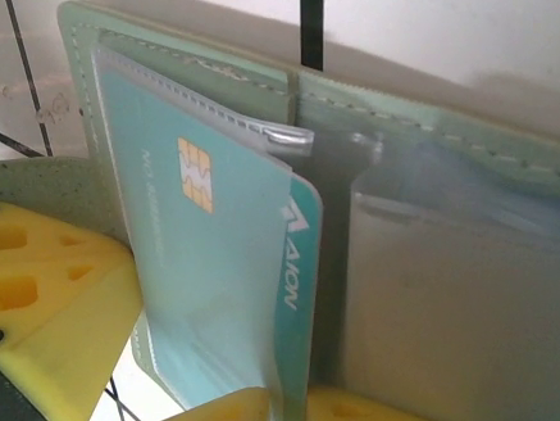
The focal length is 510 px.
<question>I'm trying to tell which is farther from the camera, pixel x=82, y=331 or pixel x=33, y=114. Tell me briefly.</question>
<answer>Of pixel x=82, y=331 and pixel x=33, y=114, the one with the larger depth is pixel x=33, y=114.</answer>
<question>I'm trying to tell which is farther from the camera, pixel x=396, y=198 or pixel x=31, y=149. Tell me briefly.</question>
<answer>Of pixel x=396, y=198 and pixel x=31, y=149, the one with the larger depth is pixel x=31, y=149.</answer>
<question>I'm trying to tell which is farther from the camera, pixel x=19, y=118 or pixel x=282, y=247. Tell me briefly.</question>
<answer>Of pixel x=19, y=118 and pixel x=282, y=247, the one with the larger depth is pixel x=19, y=118.</answer>
